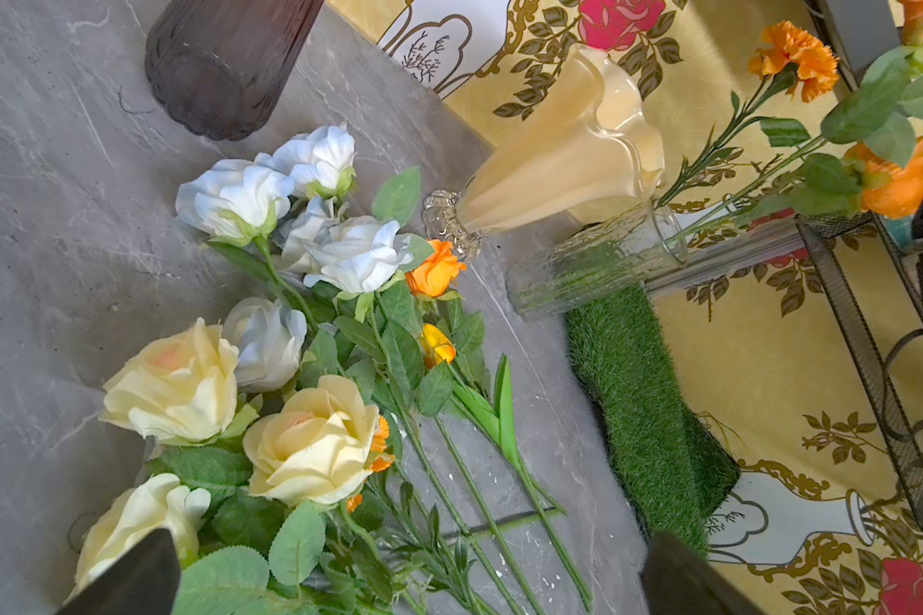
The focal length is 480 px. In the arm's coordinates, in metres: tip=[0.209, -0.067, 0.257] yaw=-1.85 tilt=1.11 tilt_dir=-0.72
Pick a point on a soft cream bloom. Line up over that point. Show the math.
Soft cream bloom: at (174, 391)
Going straight down, the gripper lands at: (110, 550)
Offset right in the image ~ -0.006 m, ignoring height (the point only appears right of the landing spot because of the viewpoint)
Offset up in the image ~ 0.067 m
Image right, in the arm's axes = (cos(yaw), sin(yaw)) = (cos(-1.85), sin(-1.85)) = (-0.276, -0.961)
Image up, in the arm's axes = (-sin(yaw), cos(yaw)) = (0.961, -0.276)
Move = offset right * image right + offset up * image up = -0.006 * (-0.276, -0.961) + 0.067 * (0.961, -0.276) = (0.066, -0.013) m
Goal = tip + move = (0.209, -0.067) + (0.066, -0.013) = (0.275, -0.080) m
Length of the move = sqrt(0.066**2 + (-0.013)**2) = 0.067 m
Lined up to begin with (within 0.02 m)? 0.067 >= 0.02, so no
